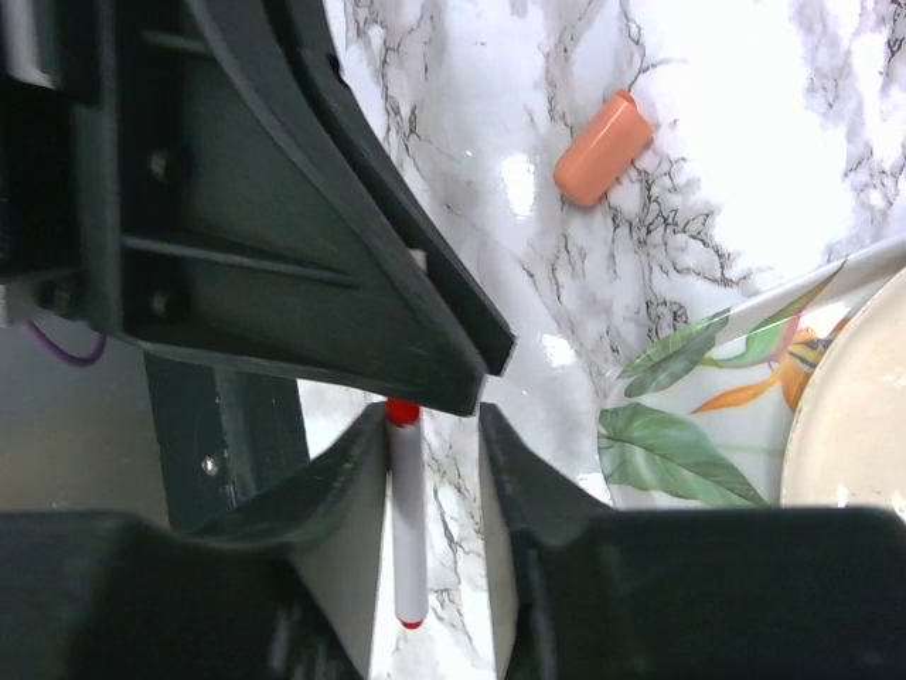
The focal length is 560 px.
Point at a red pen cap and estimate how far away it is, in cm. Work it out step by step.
Pixel: (617, 133)
Edge pixels: (582, 132), (624, 167)
Size in pixels = √((624 − 582)² + (167 − 132)²) = 55 px
True size ≈ 2.2 cm
Depth = focal length × true size / size in pixels = 560 × 2.2 / 55 = 22.4 cm
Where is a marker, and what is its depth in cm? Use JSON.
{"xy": [404, 417], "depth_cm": 13.1}
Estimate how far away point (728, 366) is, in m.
0.210
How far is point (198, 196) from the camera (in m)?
0.120
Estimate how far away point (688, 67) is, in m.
0.219
